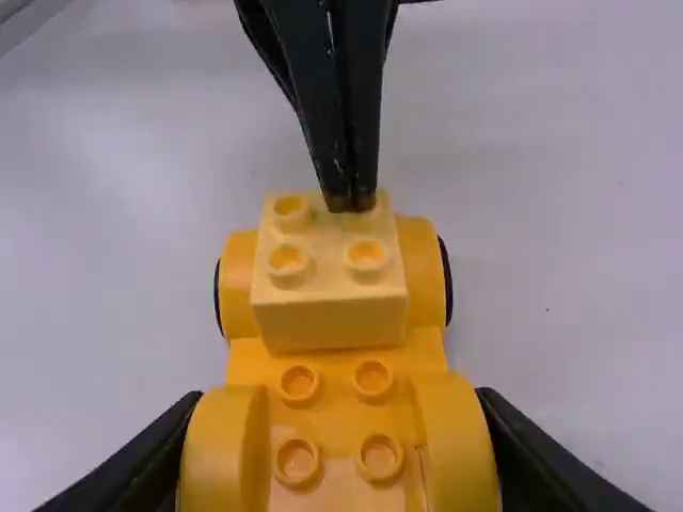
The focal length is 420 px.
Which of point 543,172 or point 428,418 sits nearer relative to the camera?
point 428,418

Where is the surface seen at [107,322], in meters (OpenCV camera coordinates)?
(-0.078, 0.020, 0.137)

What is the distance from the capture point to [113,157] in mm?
204

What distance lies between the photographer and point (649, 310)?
0.117 metres

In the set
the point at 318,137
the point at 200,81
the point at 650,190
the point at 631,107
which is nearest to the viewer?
the point at 318,137

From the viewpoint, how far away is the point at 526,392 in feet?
0.350

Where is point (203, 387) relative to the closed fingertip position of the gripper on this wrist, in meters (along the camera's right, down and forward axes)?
(-0.040, 0.001, 0.023)

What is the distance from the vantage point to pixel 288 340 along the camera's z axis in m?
0.092

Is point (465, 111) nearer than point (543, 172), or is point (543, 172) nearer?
point (543, 172)

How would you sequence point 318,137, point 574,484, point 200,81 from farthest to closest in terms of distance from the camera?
1. point 200,81
2. point 318,137
3. point 574,484

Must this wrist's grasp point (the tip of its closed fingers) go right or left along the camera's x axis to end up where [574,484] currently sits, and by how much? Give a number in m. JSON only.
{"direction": "right", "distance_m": 0.030}

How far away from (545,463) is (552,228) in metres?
0.100

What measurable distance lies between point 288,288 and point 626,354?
9.2cm

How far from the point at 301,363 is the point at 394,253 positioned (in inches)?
1.27

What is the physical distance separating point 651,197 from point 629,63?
0.335ft

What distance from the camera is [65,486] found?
10.5cm

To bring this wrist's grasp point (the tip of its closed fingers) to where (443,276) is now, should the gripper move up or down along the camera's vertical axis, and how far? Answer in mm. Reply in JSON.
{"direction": "up", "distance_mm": 31}

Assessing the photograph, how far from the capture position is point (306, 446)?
7.8cm

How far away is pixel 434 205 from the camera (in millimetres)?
155

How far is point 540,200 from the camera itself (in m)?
0.151

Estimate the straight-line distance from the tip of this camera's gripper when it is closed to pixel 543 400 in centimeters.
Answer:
5.1

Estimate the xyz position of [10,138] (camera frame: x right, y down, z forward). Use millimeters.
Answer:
(-185, -68, 231)

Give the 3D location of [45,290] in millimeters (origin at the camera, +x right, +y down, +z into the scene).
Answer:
(-108, 11, 150)

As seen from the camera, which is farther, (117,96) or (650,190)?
(117,96)

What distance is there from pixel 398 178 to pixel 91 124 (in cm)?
17.8

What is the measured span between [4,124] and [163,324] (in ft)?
0.668

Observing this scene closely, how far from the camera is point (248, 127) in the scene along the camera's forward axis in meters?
0.207
